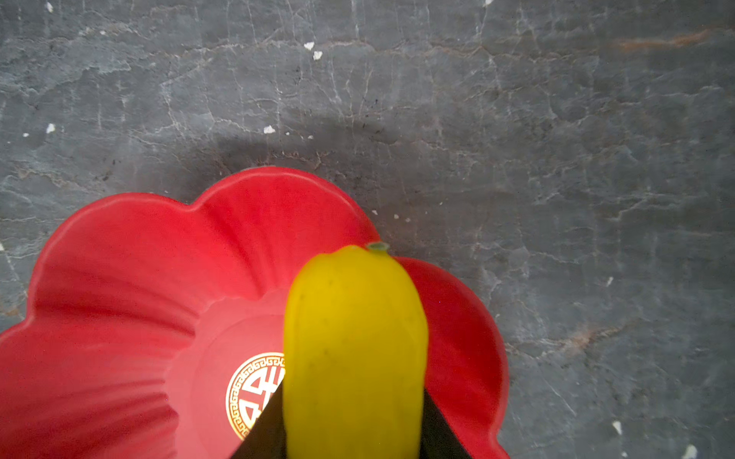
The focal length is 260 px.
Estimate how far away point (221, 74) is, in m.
0.157
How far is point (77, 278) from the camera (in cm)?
11.9
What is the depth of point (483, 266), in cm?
15.9
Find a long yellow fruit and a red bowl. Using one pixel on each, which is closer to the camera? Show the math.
Long yellow fruit: pixel (356, 332), depth ≈ 6.3 cm
Red bowl: pixel (141, 362), depth ≈ 15.0 cm
Depths: 6.3 < 15.0
Closer: long yellow fruit
